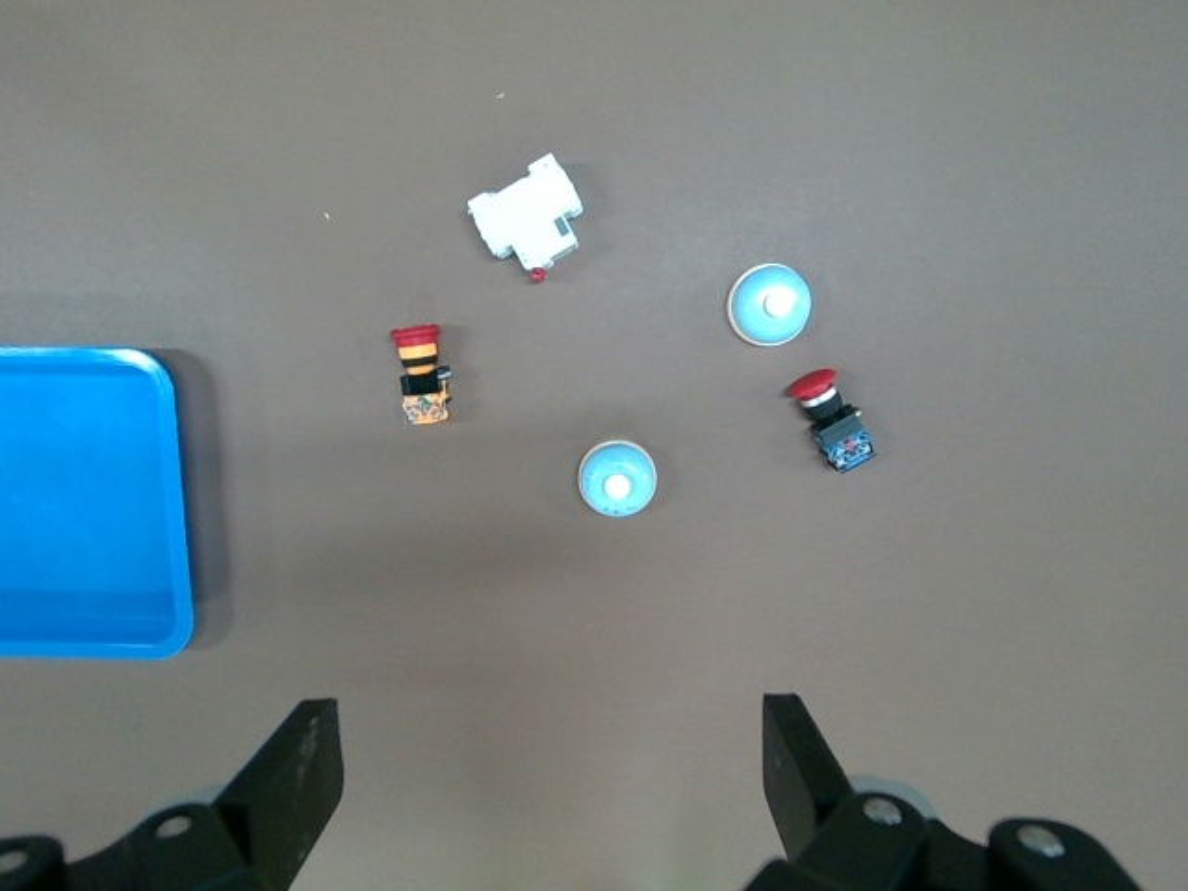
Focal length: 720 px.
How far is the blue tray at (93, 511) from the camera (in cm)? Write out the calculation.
Real span ≈ 26.1 cm
Edge pixels: (96, 349), (96, 656)
Span in the image = 656 - 349 = 307 px
Depth = focal length × real span / span in the image = 720 × 26.1 / 307 = 61.2 cm
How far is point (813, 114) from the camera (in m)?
0.55
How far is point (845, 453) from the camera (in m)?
0.56
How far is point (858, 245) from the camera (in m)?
0.56
